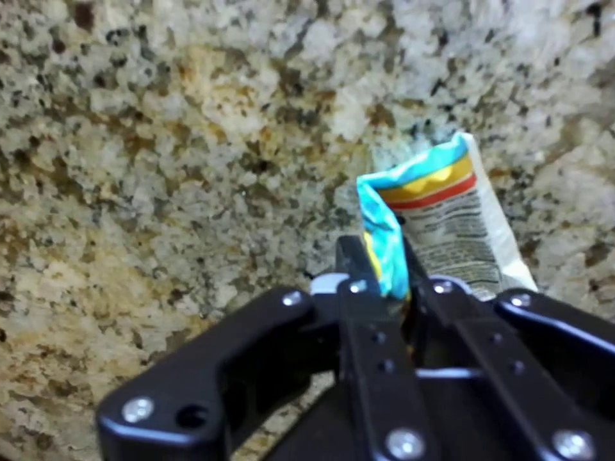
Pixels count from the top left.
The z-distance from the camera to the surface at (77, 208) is 0.189 m.
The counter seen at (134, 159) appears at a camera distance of 0.177 m.
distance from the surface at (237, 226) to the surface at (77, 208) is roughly 0.067 m
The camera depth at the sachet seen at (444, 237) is 0.156 m.
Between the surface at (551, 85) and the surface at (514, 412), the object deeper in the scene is the surface at (551, 85).
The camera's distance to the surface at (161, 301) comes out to 0.202 m.
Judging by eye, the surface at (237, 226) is 0.182 m from the camera.
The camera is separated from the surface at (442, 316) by 0.114 m.
